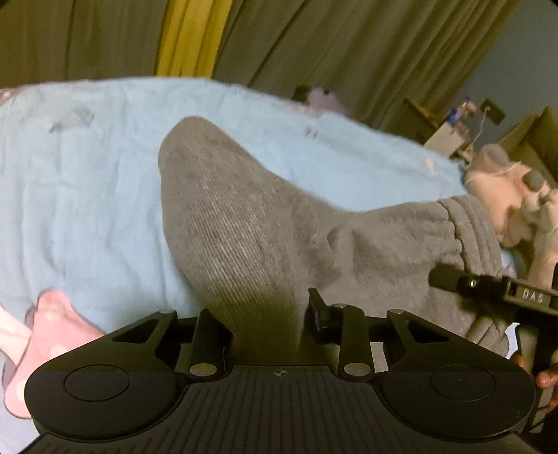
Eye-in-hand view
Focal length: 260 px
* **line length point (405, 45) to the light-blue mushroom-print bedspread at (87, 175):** 55.5 inches
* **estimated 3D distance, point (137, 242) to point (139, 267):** 0.9 inches
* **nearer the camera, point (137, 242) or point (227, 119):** Point (137, 242)
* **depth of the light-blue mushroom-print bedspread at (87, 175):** 7.9 inches
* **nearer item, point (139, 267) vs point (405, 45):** Point (139, 267)
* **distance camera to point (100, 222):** 7.2 inches
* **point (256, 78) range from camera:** 39.9 inches
